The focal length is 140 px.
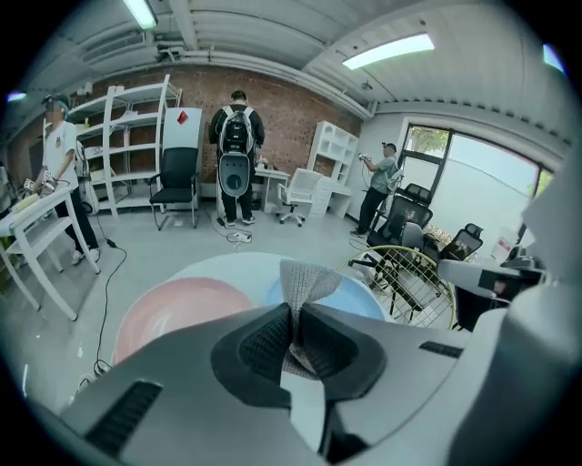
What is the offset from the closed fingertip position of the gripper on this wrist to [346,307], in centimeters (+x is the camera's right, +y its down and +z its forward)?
(11.4, 11.3, 17.5)

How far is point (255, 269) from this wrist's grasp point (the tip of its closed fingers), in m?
0.26

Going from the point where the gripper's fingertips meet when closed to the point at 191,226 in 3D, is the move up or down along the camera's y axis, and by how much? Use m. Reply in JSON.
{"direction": "up", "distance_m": 0.168}

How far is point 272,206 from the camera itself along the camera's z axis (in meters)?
2.36

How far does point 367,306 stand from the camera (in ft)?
0.92

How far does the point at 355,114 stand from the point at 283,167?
2107 mm

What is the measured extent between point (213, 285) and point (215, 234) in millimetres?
1483

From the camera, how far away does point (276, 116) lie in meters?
2.01

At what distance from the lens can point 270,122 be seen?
2.03 m

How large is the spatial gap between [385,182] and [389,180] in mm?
78

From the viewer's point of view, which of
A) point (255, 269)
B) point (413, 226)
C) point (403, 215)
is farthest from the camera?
point (403, 215)

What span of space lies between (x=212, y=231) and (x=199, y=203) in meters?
0.88

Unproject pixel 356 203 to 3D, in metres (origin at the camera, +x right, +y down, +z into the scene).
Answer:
(1.432, -0.713, 2.883)

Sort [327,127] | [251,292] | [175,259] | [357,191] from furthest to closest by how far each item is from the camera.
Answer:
[357,191] > [327,127] > [175,259] > [251,292]

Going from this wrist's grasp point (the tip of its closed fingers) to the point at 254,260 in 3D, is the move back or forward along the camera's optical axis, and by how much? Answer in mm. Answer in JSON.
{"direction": "forward", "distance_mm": 260}

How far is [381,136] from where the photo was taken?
221.1 centimetres

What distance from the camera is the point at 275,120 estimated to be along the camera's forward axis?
6.683 feet

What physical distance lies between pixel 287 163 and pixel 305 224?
1302 millimetres

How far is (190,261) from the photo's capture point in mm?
1073

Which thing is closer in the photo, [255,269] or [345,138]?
[255,269]

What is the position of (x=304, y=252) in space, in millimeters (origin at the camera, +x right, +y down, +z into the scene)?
(131, 205, 1599)

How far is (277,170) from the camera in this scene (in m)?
2.46

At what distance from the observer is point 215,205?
7.169ft

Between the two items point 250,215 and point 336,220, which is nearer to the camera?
point 250,215

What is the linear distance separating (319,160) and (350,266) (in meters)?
2.28

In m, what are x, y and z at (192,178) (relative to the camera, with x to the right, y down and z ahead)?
(-1.083, -0.607, 1.228)

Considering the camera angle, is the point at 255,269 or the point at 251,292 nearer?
the point at 251,292
